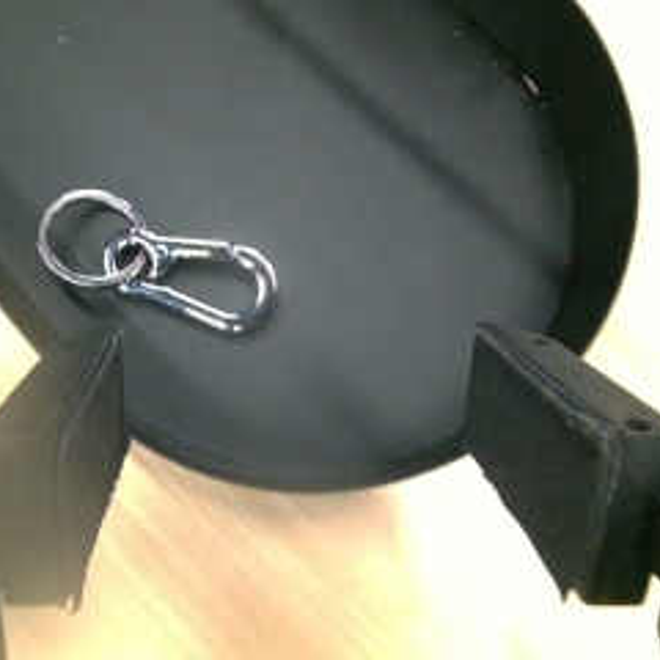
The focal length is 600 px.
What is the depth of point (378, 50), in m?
0.176
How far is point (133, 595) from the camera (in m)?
0.154
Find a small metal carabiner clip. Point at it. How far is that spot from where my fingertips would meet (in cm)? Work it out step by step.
Where the fingertips would meet: pixel (291, 364), depth ≈ 11.2 cm
Small metal carabiner clip: pixel (166, 248), depth ≈ 16.7 cm
Forward = object depth - fingertip depth = 16.7 - 11.2 = 5.5 cm
Right of the fingertips ≈ -3.0 cm
Down from the fingertips ≈ -2.9 cm
Total distance = √(forward² + right² + down²) = √(5.5² + (-3.0)² + (-2.9)²) = 6.9 cm
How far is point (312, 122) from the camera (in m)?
0.174
